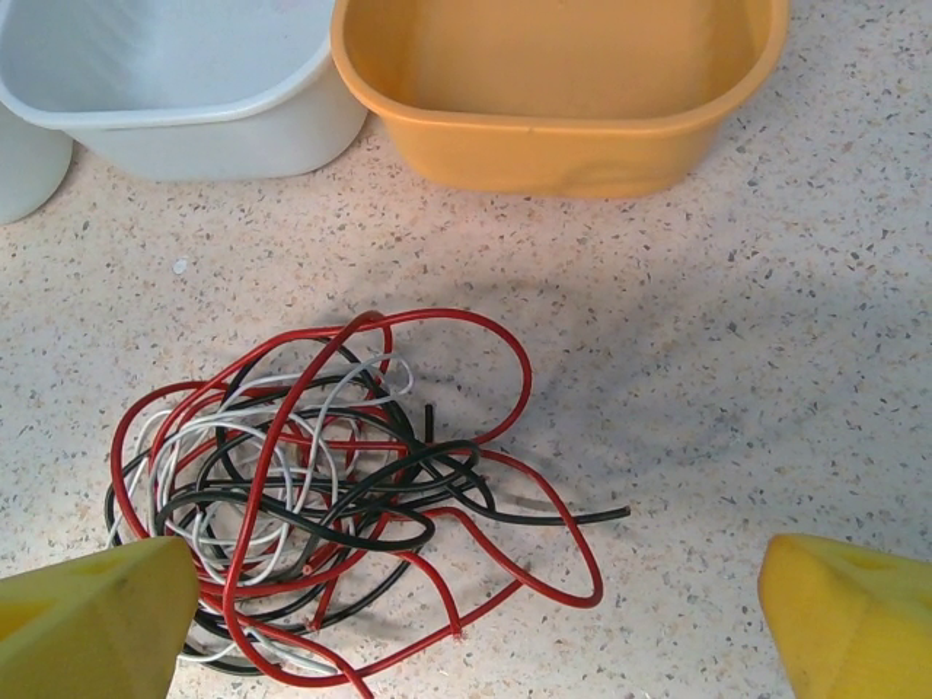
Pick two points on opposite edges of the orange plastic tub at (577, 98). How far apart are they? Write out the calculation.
True span: about 13.2 cm
Edge pixels: (358, 98), (747, 98)
Span in the image = 747 - 358 = 389 px
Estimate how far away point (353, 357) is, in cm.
24.1
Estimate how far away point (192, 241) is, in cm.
27.9
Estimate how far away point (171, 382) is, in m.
0.258
